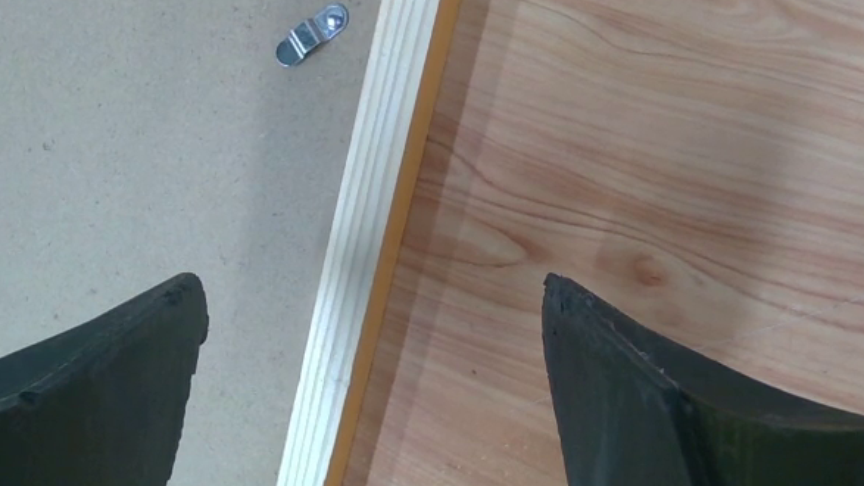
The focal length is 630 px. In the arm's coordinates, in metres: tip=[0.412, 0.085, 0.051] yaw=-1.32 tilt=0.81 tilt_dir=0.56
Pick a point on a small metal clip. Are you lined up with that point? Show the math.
Small metal clip: pixel (317, 28)
Going straight down, the gripper lands at: (407, 266)
Offset right in the picture: about -0.022 m
Offset up in the picture: about 0.066 m
Picture right, in the arm's axes = (cos(yaw), sin(yaw)) = (cos(-1.32), sin(-1.32)) = (0.248, -0.969)
Picture up, in the arm's axes = (-sin(yaw), cos(yaw)) = (0.969, 0.248)
Move = offset right * picture right + offset up * picture up = -0.022 * (0.248, -0.969) + 0.066 * (0.969, 0.248) = (0.058, 0.038) m
Goal = tip + move = (0.412, 0.085) + (0.058, 0.038) = (0.470, 0.123) m
Length of the move = sqrt(0.058^2 + 0.038^2) = 0.069 m
Lined up (within 0.02 m)? 0.069 >= 0.02, so no
